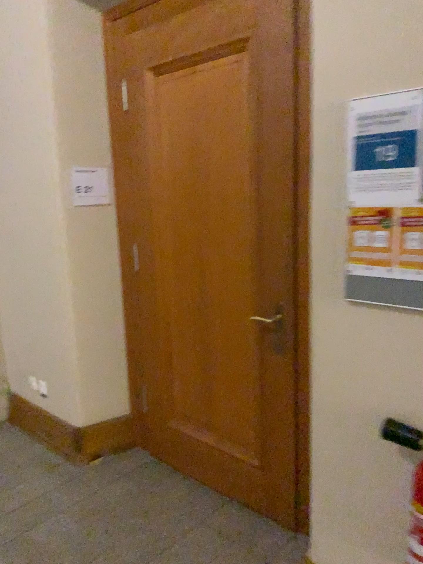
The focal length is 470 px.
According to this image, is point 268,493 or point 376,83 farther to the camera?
point 268,493

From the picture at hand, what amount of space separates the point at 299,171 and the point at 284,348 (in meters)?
0.76

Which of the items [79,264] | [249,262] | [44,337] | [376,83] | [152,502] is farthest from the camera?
[44,337]

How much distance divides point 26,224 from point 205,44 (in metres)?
1.57

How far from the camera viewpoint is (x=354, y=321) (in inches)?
58.2

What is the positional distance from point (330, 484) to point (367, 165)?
1.10 m

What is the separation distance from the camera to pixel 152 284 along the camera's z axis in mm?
2633

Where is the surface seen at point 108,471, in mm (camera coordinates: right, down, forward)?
(-586, 1118, 2670)

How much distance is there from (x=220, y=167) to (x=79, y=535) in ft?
6.01

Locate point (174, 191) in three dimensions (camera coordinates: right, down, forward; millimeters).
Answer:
(-188, -434, 2410)

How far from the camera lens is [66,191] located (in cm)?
257

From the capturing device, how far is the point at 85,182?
261cm

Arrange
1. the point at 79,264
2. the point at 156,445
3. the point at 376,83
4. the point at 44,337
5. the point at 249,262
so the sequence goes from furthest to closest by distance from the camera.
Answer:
the point at 44,337, the point at 156,445, the point at 79,264, the point at 249,262, the point at 376,83

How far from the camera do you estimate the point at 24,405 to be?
3.34m

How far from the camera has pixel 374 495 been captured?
153 cm

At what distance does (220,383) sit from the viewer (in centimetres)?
240

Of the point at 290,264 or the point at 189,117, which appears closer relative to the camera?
the point at 290,264

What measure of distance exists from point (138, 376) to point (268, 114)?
5.66ft

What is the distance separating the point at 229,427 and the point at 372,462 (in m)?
1.00

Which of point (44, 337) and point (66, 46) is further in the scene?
point (44, 337)

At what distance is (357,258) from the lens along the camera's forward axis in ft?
4.66

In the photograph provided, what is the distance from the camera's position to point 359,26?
52.3 inches

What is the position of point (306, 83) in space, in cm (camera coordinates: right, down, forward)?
(37, -75, 182)
